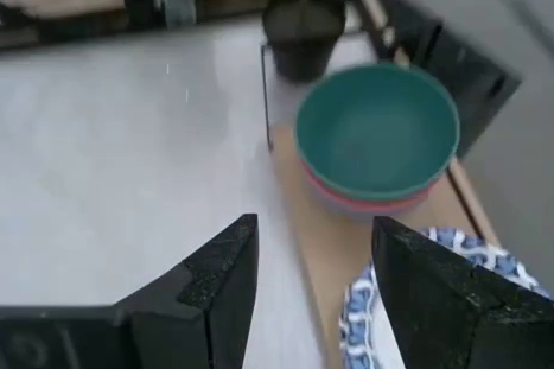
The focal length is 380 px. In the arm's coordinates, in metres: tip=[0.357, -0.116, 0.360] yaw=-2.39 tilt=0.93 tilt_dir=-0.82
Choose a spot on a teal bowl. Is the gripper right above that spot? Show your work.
Teal bowl: pixel (377, 114)
Where the gripper would land: (287, 360)
Offset right in the picture ≈ 0.101 m
Offset up in the picture ≈ 0.240 m
Picture right, in the arm's axes = (cos(yaw), sin(yaw)) = (cos(-2.39), sin(-2.39)) = (-0.731, -0.683)
Picture up, in the arm's axes = (-sin(yaw), cos(yaw)) = (0.683, -0.731)
Move = offset right * picture right + offset up * picture up = 0.101 * (-0.731, -0.683) + 0.240 * (0.683, -0.731) = (0.090, -0.244) m
New position = tip + move = (0.357, -0.116) + (0.090, -0.244) = (0.447, -0.360) m
Length of the move = sqrt(0.090^2 + (-0.244)^2) = 0.260 m
Lined up (within 0.02 m)? 0.260 >= 0.02, so no
